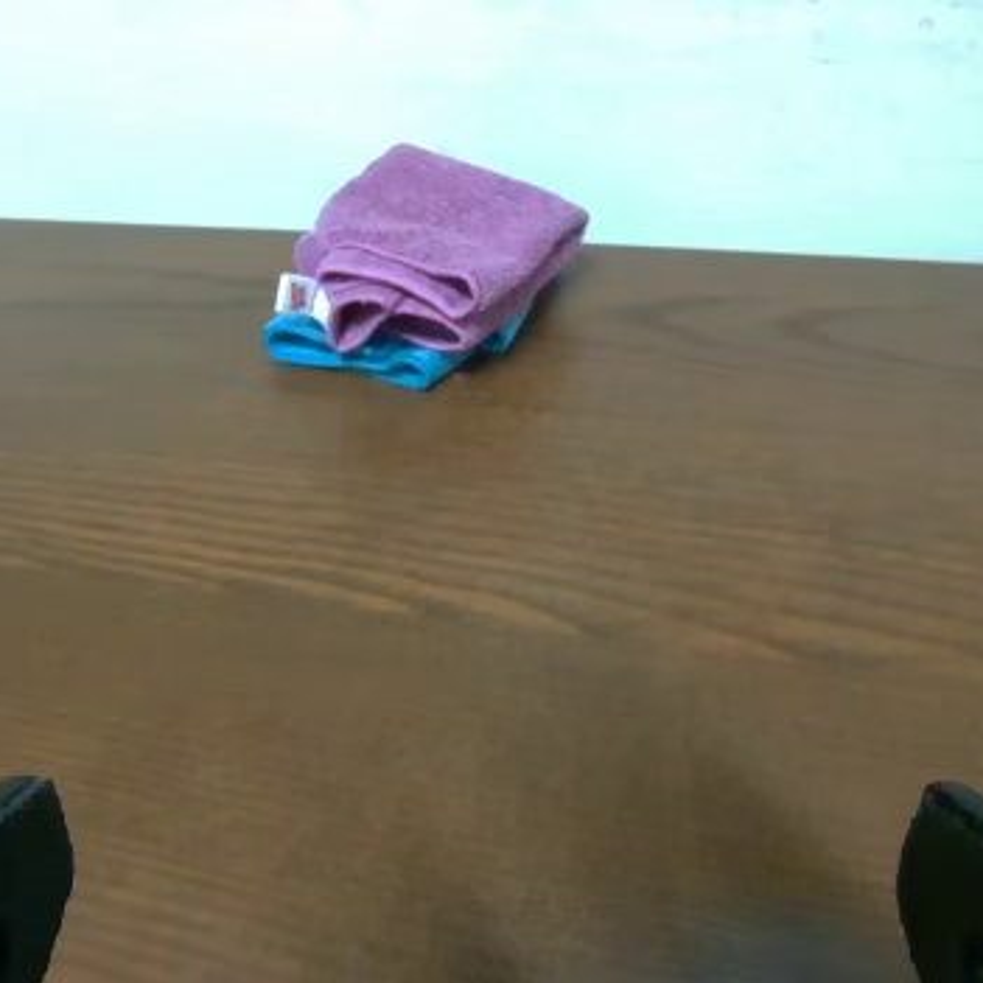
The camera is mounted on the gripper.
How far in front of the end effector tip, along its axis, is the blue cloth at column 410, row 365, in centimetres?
approximately 37.6 centimetres
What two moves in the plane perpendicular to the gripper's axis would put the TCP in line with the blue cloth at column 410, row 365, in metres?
left: 0.034 metres and down: 0.067 metres
